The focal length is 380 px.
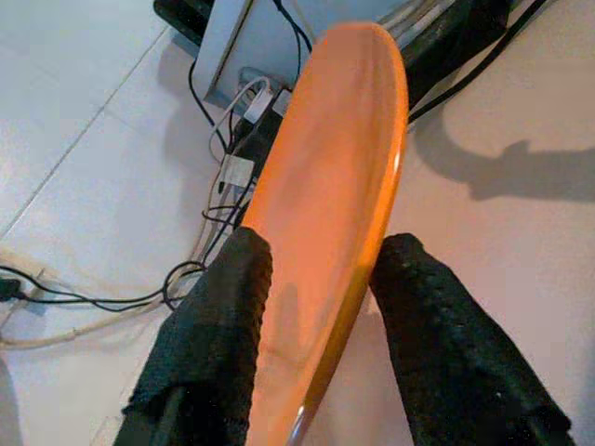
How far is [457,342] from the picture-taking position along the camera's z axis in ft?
0.206

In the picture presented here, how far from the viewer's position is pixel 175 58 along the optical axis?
0.706 metres

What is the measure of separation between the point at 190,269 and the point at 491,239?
553 millimetres

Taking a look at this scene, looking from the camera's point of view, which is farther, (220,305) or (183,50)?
(183,50)

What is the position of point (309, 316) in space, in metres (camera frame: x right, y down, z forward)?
(0.006, 0.037, 0.143)

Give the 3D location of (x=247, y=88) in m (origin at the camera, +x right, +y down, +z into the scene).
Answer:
(-0.076, -0.216, 0.607)

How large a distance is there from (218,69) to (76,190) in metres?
0.314

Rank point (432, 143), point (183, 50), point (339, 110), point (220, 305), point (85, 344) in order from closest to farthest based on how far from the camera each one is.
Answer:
point (220, 305), point (339, 110), point (432, 143), point (85, 344), point (183, 50)

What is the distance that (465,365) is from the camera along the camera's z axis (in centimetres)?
6.1

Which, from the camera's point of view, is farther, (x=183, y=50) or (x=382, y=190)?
(x=183, y=50)

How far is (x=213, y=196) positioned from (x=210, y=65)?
231mm

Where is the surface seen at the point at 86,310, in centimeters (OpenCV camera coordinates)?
(-34.2, 14.8, 61.3)

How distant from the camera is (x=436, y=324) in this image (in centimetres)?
6.7

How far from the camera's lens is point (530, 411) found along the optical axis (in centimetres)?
5.6

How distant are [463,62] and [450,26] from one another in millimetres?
33

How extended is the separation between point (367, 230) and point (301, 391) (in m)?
0.036

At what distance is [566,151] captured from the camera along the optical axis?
190 millimetres

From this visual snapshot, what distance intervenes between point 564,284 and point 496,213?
63 millimetres

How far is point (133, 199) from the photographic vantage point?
0.660 metres

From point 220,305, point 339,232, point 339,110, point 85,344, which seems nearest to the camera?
point 220,305

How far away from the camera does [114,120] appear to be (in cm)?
66.2

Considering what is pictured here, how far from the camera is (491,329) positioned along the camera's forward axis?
64 millimetres

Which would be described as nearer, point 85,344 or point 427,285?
point 427,285
